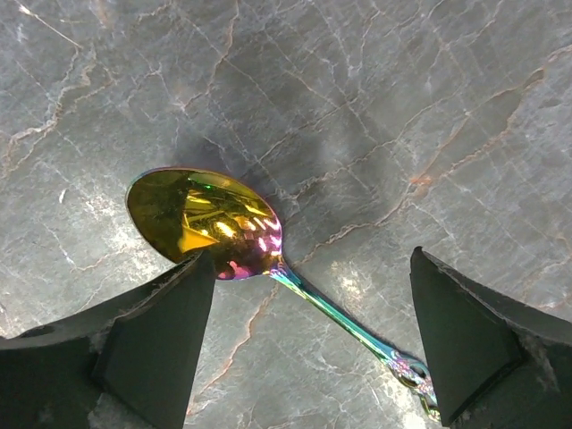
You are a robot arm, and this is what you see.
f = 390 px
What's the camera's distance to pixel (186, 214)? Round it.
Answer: I'd say 15 cm.
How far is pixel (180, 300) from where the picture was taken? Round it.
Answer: It's 11 cm away.
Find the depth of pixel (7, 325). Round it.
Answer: The camera is 18 cm from pixel (7, 325).
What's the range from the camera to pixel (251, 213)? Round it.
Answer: 16 cm from the camera.
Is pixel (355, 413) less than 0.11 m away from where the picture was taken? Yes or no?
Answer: No
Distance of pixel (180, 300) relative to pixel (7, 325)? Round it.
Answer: It comes to 11 cm.
